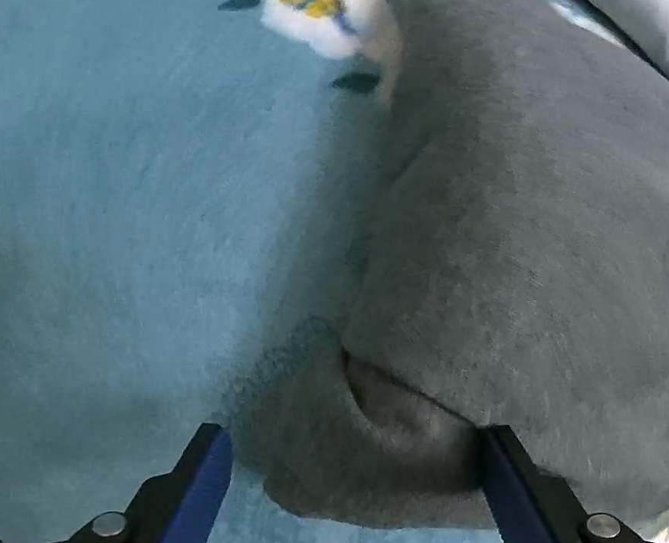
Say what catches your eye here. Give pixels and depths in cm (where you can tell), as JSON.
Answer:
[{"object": "folded grey fleece garment", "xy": [540, 259], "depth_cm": 11.5}, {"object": "teal floral bedspread", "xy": [19, 167]}]

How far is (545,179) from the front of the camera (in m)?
0.121

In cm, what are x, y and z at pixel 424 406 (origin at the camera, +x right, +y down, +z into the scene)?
(2.1, 3.1, 10.5)

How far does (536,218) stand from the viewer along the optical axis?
0.386ft

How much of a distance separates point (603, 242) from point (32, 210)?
0.176 metres

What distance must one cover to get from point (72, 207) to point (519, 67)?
148 mm

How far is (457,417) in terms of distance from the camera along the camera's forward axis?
0.344 ft

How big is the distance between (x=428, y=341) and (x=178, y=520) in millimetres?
68

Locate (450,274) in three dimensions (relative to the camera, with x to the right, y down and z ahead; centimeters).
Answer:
(2.8, 0.1, 11.3)

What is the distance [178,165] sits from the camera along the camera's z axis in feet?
0.463

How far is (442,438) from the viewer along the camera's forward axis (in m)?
0.104

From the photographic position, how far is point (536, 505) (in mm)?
72

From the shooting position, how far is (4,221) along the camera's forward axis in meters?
0.124

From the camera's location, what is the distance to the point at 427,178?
127mm

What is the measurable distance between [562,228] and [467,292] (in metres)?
0.036
